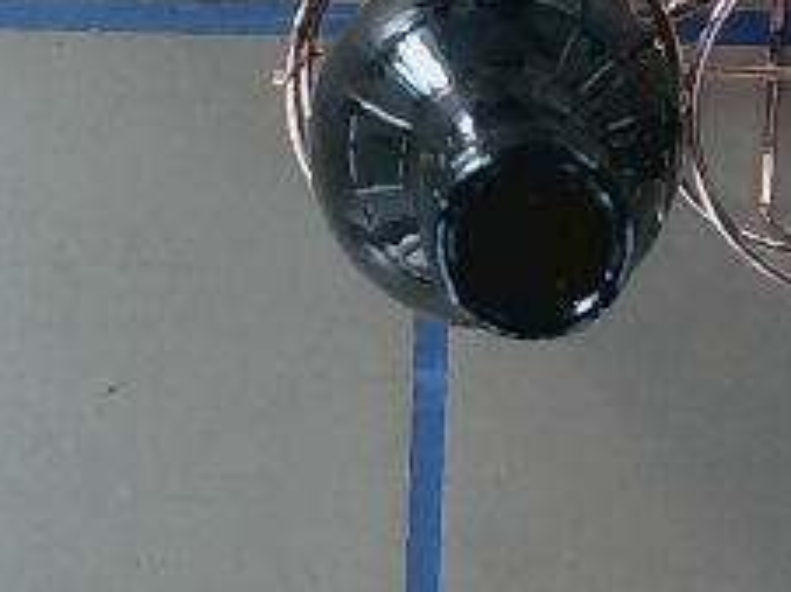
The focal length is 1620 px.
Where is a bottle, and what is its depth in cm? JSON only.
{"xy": [474, 50], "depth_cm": 29.0}
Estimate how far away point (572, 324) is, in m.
0.208
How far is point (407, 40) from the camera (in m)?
0.298
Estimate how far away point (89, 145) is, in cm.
46.2
